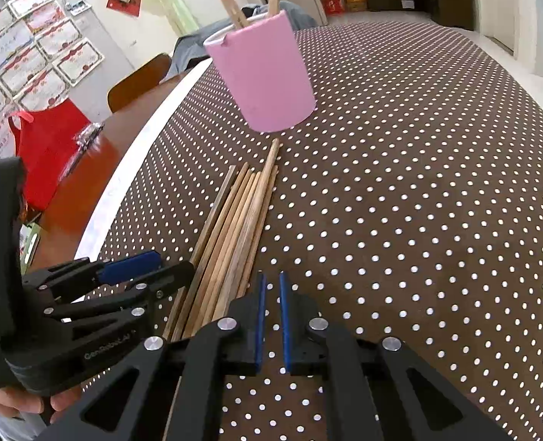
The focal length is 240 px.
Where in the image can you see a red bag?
(48, 144)

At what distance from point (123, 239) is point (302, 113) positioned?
0.24 metres

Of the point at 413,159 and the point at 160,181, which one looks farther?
the point at 160,181

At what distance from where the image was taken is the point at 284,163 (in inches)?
7.99

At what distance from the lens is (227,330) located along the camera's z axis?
76mm

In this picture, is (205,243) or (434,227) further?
(205,243)

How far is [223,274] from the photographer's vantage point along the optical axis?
156 millimetres

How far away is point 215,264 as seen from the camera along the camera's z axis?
16.1cm

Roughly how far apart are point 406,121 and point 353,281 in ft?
0.52

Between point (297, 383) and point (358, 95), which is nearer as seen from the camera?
point (297, 383)

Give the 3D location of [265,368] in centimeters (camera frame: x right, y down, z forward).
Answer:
(-0.4, 9.0, 12.3)

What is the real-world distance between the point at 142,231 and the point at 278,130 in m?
0.18

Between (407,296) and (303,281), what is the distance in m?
0.07

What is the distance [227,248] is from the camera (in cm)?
16.7

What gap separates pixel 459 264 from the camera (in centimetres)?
11.1

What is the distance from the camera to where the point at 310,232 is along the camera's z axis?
0.527ft

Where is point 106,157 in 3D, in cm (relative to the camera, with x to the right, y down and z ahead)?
(-36.9, -14.0, 42.0)

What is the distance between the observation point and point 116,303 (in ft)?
0.31
